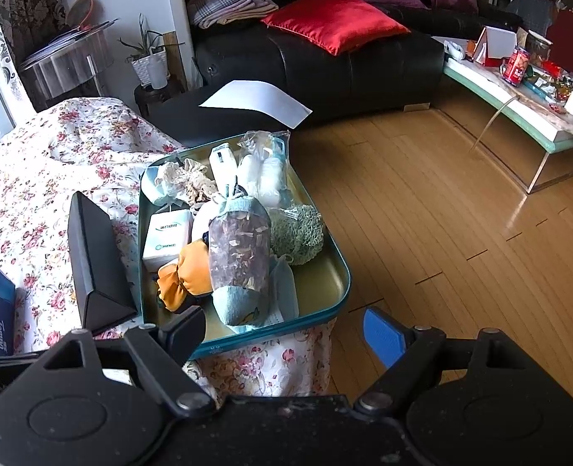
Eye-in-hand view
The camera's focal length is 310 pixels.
[INFO] depth of the orange fabric bow at (187, 275): 26.4 cm
[INFO] the black sofa at (321, 68) range from camera: 91.2 cm
[INFO] depth to the black triangular case at (97, 261): 25.8 cm
[INFO] the cluttered low table at (530, 98) camera range: 75.4 cm
